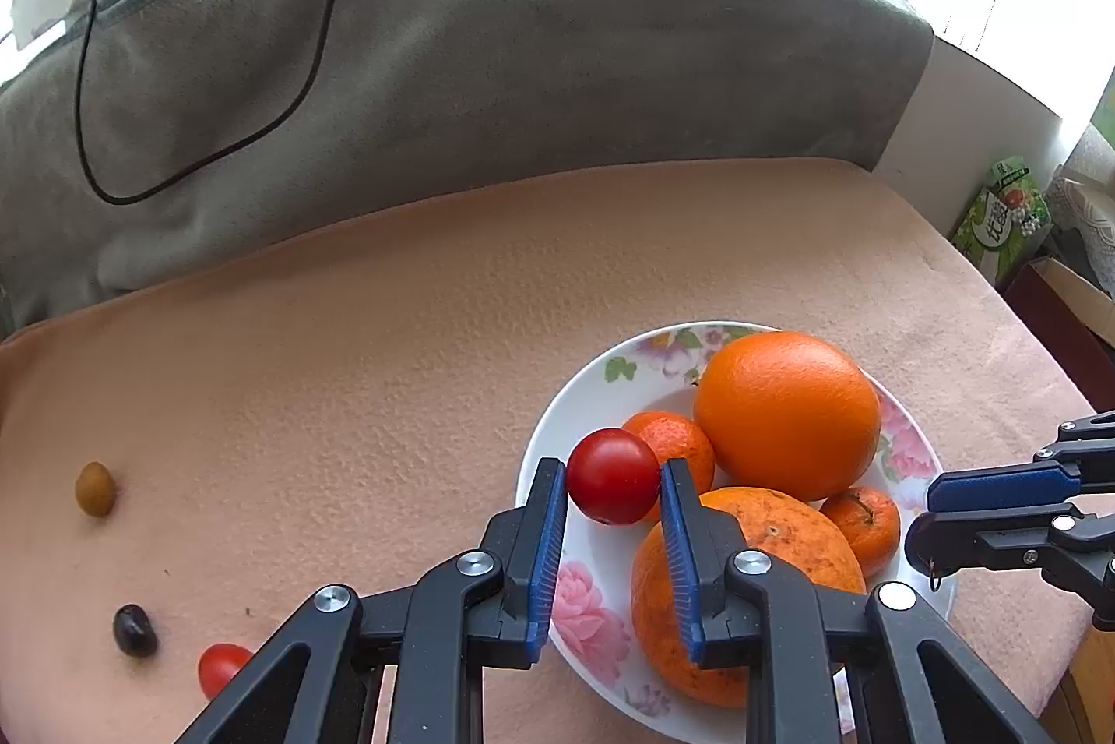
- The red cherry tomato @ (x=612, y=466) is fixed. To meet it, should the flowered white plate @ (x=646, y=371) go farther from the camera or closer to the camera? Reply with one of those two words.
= closer
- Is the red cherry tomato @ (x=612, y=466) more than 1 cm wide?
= yep
